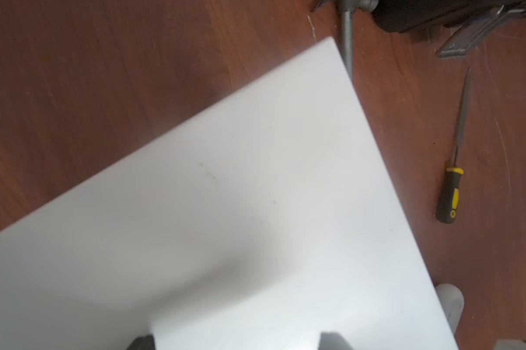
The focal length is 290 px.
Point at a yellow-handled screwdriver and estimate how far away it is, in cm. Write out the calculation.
Pixel: (448, 196)
Edge pixels: (444, 222), (471, 76)
Size in the image = √((471 − 444)² + (222 − 76)²) = 148 px
Physical size ≈ 16.9 cm
Distance = focal length × physical size / size in the image = 290 × 16.9 / 148 = 33.1 cm
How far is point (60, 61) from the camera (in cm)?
20.8
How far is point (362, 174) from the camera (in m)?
0.127
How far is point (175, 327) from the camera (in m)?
0.101
